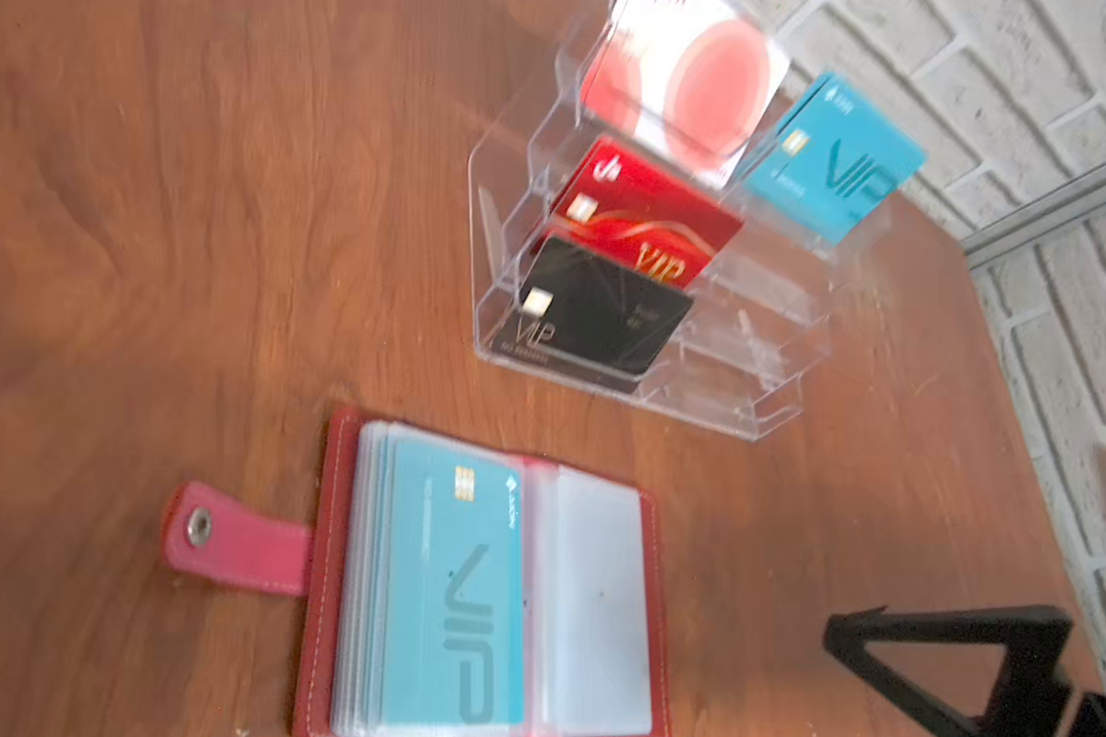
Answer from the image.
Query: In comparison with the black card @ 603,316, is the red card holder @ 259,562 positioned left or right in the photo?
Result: left
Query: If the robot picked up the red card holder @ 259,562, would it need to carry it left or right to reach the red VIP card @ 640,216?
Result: right
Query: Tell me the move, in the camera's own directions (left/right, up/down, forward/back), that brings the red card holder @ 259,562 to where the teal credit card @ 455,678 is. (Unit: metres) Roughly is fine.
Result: right 0.06 m / down 0.04 m / forward 0.01 m
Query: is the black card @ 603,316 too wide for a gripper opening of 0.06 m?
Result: nope
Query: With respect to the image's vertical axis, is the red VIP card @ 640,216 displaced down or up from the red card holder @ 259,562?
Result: up
